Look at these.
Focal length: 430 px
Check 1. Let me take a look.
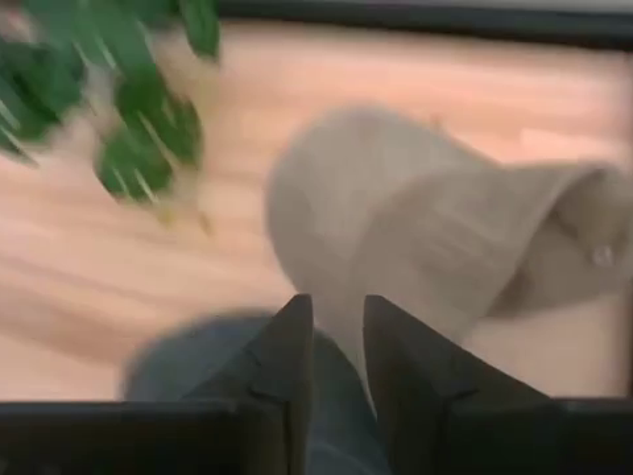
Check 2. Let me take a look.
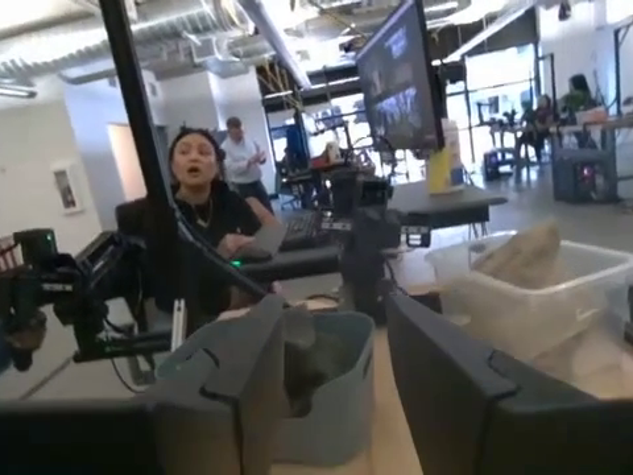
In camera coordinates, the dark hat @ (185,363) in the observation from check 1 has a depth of 0.240 m.
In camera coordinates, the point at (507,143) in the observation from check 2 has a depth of 5.387 m.
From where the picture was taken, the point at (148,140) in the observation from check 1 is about 0.265 m away.
